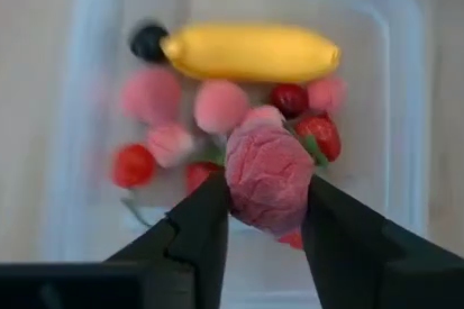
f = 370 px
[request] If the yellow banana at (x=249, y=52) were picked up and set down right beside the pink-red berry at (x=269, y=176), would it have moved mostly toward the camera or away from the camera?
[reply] toward the camera
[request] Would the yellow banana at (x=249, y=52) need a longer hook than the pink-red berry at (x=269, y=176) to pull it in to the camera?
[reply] yes
